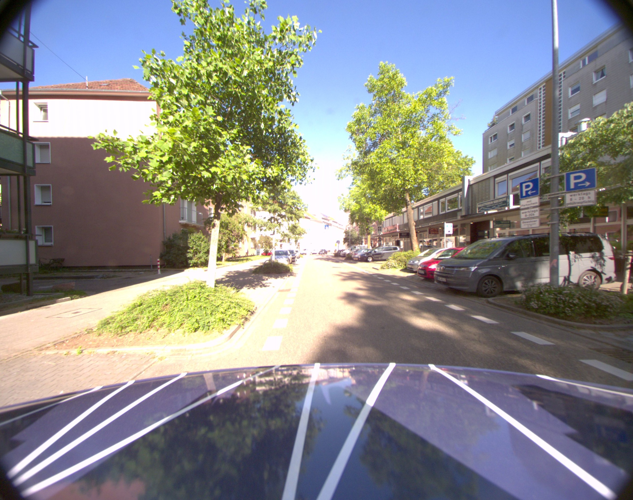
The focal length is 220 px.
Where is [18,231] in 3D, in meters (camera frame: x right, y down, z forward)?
(-8.26, -0.59, 6.13)

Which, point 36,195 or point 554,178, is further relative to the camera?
point 36,195

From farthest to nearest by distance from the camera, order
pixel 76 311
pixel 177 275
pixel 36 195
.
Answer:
pixel 36 195, pixel 177 275, pixel 76 311

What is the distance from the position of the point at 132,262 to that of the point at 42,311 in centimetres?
1093

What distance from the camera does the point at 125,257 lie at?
15.3 meters

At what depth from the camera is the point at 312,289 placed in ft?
30.0

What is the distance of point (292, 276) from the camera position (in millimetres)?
13960

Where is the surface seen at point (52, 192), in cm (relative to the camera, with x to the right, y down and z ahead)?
(-1779, -399, 1493)

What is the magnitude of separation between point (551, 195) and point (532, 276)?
2.74 metres

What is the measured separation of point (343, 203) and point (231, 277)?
22768 mm

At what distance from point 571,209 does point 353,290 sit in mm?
6132

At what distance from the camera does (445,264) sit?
8.03 meters

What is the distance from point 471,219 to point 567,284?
1105 centimetres

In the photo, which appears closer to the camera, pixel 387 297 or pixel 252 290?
pixel 387 297

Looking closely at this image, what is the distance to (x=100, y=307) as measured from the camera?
640cm

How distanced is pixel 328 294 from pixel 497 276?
5.25m

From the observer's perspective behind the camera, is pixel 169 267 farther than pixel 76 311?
Yes

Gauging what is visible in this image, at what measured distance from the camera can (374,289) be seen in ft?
30.1

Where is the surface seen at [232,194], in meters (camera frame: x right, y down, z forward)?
(-2.07, -1.41, 5.41)

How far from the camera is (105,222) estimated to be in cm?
1521

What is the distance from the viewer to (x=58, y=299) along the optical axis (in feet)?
22.6

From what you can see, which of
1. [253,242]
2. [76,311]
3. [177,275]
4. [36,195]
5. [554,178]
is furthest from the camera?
[253,242]

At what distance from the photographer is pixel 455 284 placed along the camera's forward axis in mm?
7009
